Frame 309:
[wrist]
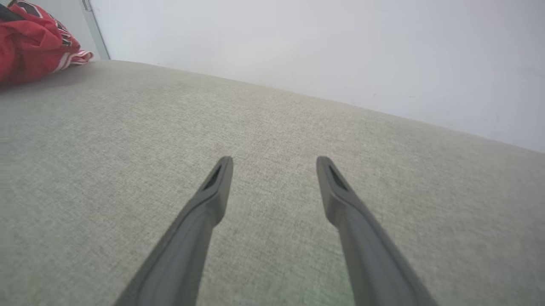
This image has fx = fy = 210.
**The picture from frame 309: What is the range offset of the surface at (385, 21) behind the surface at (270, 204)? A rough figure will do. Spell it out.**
Twenty-four centimetres

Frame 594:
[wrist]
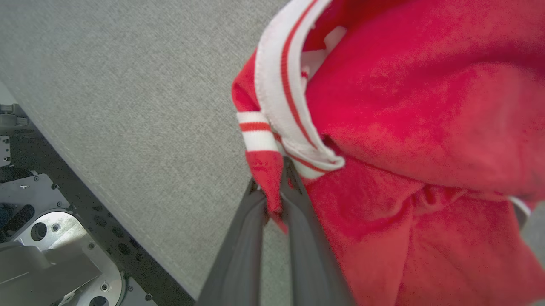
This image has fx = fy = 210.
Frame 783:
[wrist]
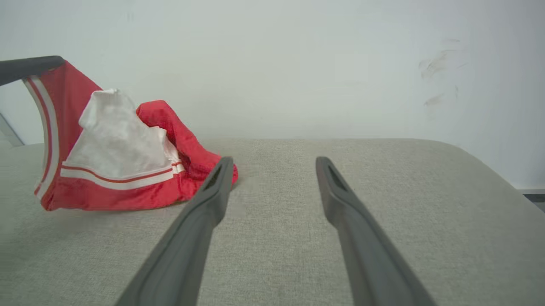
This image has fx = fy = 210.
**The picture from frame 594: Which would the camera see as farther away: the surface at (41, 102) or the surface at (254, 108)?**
The surface at (41, 102)

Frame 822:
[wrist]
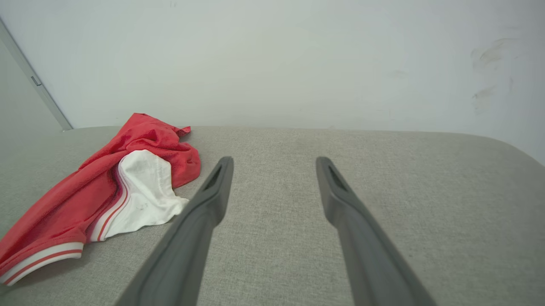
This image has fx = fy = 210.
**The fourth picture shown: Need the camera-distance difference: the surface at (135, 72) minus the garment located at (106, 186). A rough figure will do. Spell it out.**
Thirty-six centimetres

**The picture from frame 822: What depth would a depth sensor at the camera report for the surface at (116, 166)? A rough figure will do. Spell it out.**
Twenty-seven centimetres

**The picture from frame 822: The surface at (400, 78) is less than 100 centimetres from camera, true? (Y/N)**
Y

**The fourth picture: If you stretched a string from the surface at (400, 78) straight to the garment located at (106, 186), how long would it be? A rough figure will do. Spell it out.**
Sixty-one centimetres

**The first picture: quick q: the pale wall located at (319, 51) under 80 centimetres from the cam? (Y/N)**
Y

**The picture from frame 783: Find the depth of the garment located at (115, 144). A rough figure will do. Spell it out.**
Twenty-three centimetres

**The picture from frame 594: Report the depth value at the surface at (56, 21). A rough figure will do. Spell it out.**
Thirteen centimetres

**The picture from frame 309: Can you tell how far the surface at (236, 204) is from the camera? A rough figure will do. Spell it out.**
Fourteen centimetres

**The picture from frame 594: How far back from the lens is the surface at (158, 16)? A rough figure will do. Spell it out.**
Thirteen centimetres

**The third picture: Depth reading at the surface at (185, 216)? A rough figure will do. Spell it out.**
Seven centimetres

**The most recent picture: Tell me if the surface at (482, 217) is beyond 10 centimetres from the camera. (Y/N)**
Y

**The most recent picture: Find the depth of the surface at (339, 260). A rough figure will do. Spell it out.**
Twenty centimetres

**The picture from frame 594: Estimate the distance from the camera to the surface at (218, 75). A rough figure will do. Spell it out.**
Thirteen centimetres

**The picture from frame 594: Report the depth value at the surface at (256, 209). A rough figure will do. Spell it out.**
Eight centimetres

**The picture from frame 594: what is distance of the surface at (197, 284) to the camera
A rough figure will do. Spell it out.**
Thirteen centimetres

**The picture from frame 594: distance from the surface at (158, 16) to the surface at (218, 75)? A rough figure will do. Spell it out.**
Six centimetres

